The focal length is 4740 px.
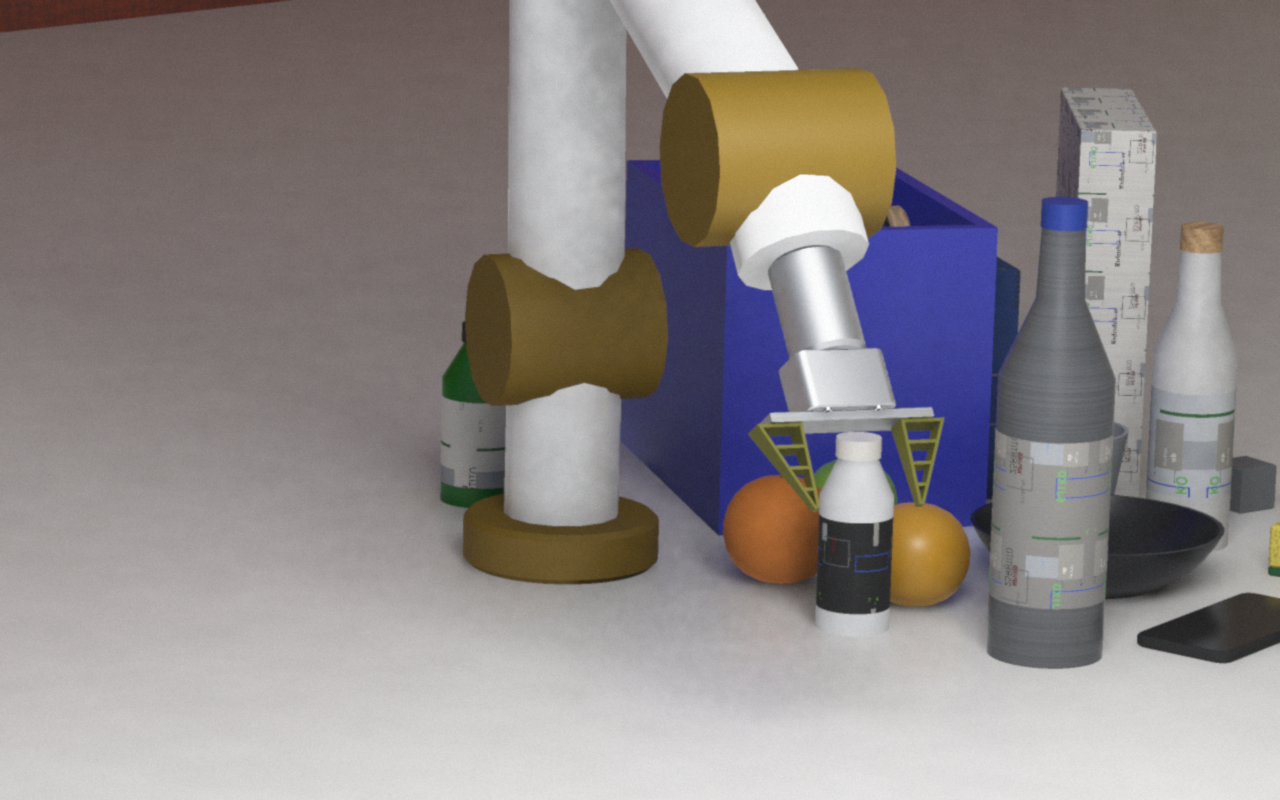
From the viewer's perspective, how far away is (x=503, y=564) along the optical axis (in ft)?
10.660

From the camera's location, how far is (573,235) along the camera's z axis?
321.9 cm

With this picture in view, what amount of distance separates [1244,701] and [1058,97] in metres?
2.453

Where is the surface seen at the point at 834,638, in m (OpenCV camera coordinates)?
(0.128, 0.157, 3.127)

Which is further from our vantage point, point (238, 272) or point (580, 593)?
point (238, 272)

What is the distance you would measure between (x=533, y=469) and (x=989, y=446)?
414mm

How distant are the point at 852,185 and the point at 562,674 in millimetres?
405

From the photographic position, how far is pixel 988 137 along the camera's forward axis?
5.114 meters

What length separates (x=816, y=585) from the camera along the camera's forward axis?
10.343ft

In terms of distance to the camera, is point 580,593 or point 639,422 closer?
point 580,593

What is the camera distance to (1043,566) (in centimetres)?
305.5

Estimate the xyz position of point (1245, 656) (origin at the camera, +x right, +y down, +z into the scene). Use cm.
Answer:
(39.7, 16.8, 310.8)

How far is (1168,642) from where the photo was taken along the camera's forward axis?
3.112m

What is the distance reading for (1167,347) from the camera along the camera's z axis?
11.011 ft

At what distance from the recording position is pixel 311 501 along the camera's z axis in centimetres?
345.5

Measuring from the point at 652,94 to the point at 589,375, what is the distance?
2.135 metres

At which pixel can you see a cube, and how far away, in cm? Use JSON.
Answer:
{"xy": [1252, 485], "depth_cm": 349.0}

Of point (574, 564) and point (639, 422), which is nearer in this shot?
point (574, 564)
